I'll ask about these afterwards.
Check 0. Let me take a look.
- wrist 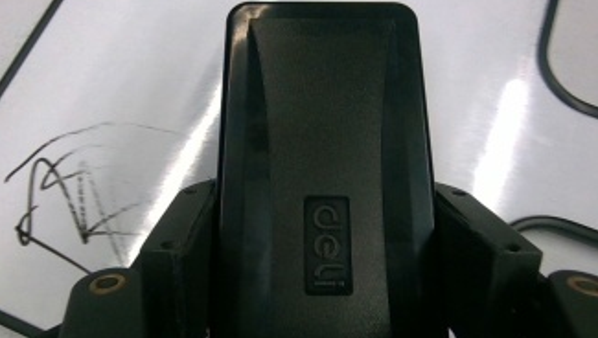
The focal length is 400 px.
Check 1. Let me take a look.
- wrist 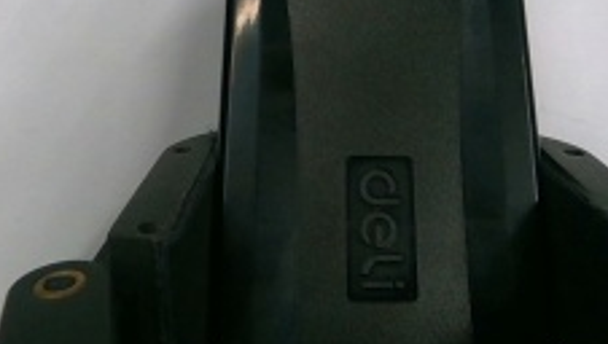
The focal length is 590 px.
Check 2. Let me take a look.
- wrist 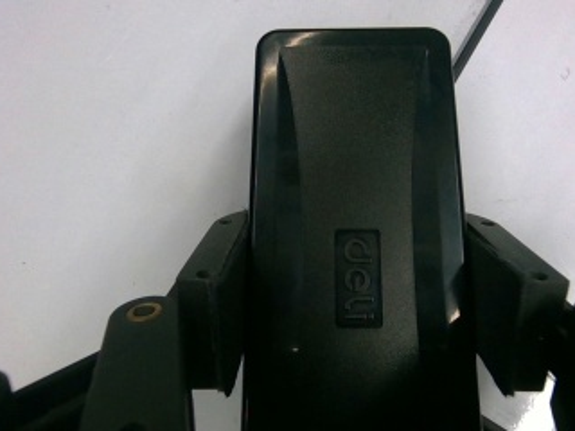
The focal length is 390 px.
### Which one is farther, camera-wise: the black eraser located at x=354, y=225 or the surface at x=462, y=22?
surface at x=462, y=22

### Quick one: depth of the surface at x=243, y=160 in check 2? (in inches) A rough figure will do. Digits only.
5

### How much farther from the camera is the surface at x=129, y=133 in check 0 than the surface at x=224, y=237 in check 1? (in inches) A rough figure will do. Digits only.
2

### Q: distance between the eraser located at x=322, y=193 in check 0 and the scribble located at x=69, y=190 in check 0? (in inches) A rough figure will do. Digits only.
3

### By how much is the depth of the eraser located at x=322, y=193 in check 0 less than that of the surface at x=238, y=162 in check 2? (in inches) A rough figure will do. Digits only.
2

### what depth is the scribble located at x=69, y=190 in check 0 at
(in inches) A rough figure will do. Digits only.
5

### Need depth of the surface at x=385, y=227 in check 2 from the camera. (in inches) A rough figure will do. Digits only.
3

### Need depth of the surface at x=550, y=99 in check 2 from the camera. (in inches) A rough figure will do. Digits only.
4

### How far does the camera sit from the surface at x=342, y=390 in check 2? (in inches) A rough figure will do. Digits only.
3

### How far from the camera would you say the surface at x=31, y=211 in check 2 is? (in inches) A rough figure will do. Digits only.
6

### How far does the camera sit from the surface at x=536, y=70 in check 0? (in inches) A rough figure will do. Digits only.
5

